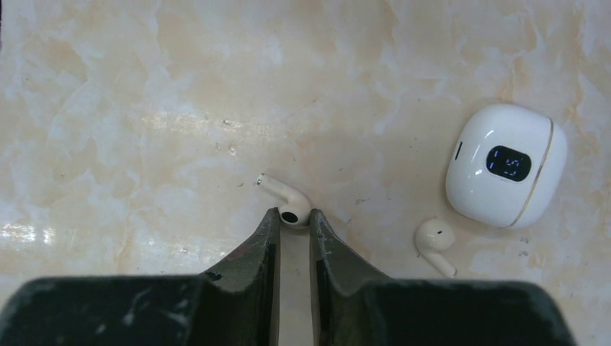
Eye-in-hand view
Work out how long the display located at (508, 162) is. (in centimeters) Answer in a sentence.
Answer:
The object referred to as the display located at (508, 162) is roughly 1.8 cm long.
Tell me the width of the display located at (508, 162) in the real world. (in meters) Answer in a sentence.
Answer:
The width of the display located at (508, 162) is 0.012 m.
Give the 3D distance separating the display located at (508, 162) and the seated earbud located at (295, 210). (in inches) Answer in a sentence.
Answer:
The distance from the display located at (508, 162) to the seated earbud located at (295, 210) is 3.7 in.
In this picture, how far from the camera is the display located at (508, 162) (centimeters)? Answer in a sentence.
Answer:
In camera coordinates, the display located at (508, 162) has a depth of 13.0 cm.
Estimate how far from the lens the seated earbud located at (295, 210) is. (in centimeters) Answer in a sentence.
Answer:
The camera is separated from the seated earbud located at (295, 210) by 14.4 cm.
